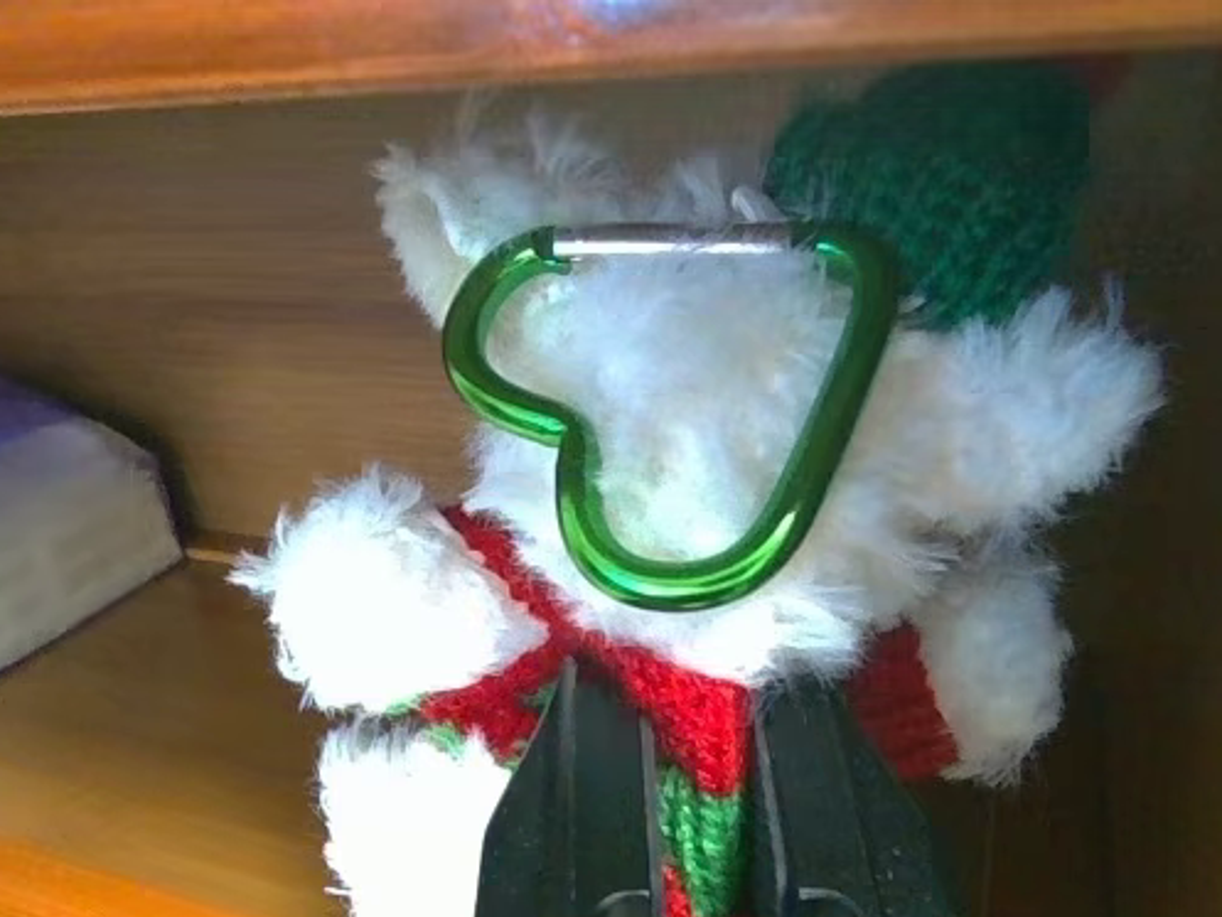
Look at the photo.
I need the width of the green heart-shaped clip. Give it in meters.
0.036
Range to the toy located at (429, 620) in meters?
0.099
From the camera, how far is the green heart-shaped clip in meters?
0.084
Distance from the green heart-shaped clip located at (859, 259) to the toy located at (429, 620) in meters?
0.053
